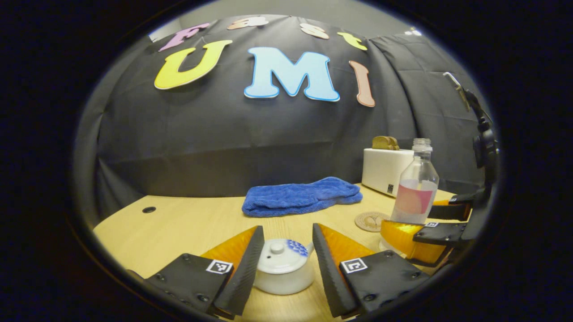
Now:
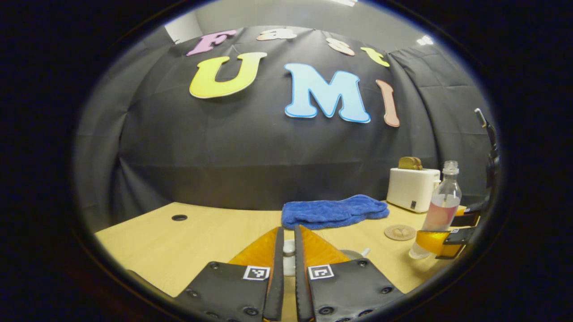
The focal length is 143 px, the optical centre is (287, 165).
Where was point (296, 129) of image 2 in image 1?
[256, 111]
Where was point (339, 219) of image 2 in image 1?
[302, 204]
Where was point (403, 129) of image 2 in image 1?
[379, 109]
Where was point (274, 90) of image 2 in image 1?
[236, 74]
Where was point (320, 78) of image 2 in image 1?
[285, 59]
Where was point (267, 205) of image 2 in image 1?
[232, 192]
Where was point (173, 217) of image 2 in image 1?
[143, 210]
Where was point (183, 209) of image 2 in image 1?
[153, 201]
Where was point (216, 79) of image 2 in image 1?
[180, 70]
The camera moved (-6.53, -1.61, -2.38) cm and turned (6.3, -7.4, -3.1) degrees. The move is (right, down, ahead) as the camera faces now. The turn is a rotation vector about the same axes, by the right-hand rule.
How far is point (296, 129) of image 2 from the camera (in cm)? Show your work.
Same point in image 1: (256, 111)
Lens distortion: too large to triangulate
Estimated depth: about 49.0 cm
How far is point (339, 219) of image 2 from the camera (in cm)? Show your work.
Same point in image 1: (302, 204)
Lens distortion: too large to triangulate
Estimated depth: about 34.4 cm
